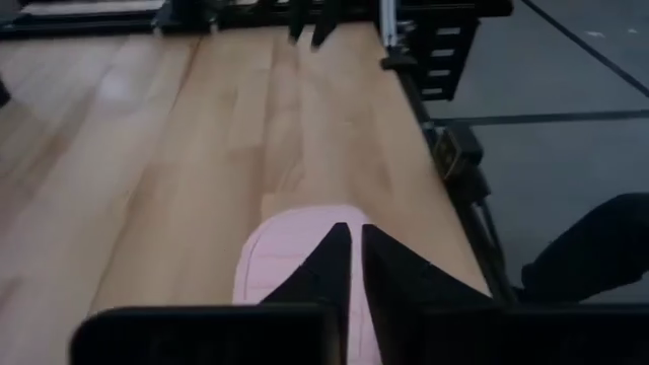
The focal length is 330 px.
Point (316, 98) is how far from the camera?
Maybe 18.9 inches.
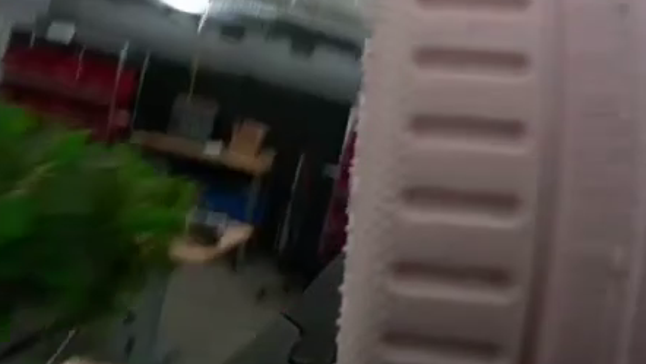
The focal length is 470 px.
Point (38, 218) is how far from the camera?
Maybe 11.1 inches.
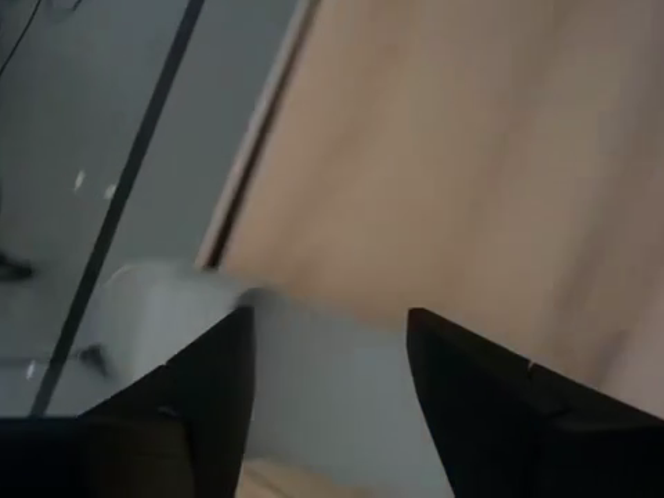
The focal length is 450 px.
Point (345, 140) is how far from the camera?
Maybe 11.2 inches.
